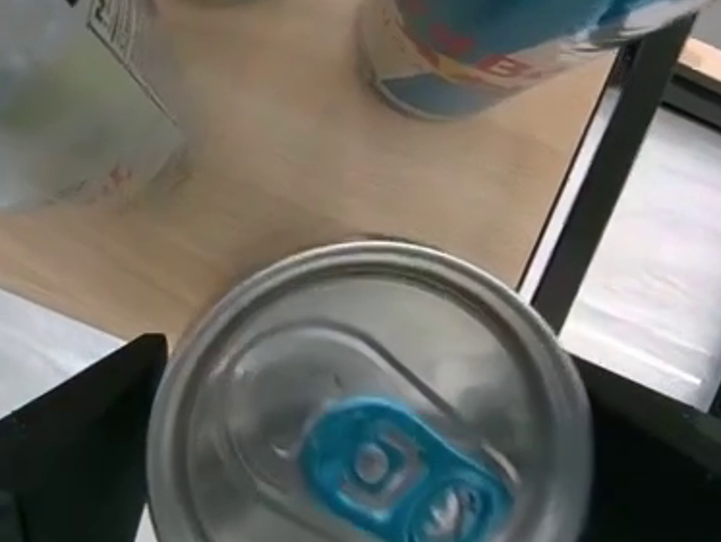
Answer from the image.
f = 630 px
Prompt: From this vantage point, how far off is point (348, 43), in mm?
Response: Somewhere near 202 mm.

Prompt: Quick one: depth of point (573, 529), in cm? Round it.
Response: Around 8 cm.

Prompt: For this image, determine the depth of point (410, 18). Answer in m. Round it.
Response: Somewhere near 0.14 m.

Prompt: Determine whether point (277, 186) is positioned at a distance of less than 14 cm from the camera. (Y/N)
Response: N

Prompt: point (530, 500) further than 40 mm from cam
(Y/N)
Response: Y

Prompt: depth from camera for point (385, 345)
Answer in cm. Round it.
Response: Estimated at 8 cm.

